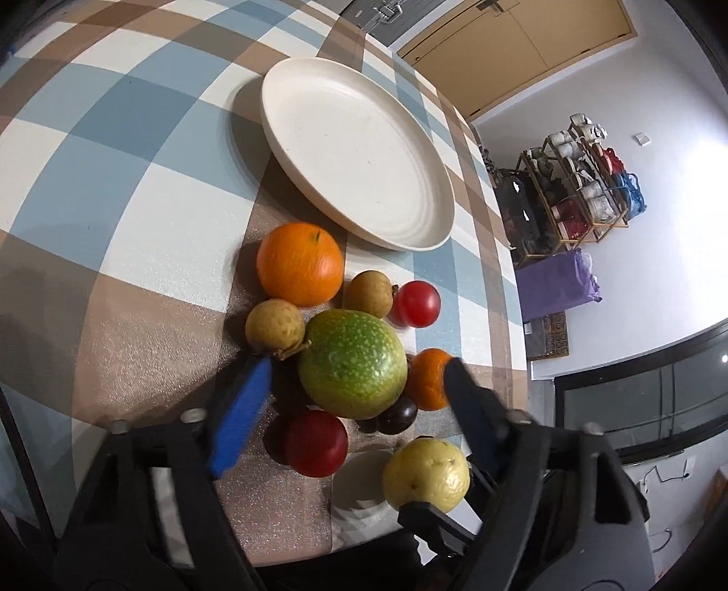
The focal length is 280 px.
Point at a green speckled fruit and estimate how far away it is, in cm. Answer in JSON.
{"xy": [352, 370], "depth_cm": 10.4}
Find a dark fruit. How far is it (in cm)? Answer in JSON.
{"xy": [317, 440], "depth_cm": 10.5}
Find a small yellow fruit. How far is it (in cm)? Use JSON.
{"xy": [428, 470], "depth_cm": 10.6}
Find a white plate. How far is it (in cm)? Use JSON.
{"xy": [345, 140], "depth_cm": 20.8}
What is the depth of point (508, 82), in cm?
168.9
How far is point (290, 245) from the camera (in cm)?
11.8
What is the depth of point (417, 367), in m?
0.162
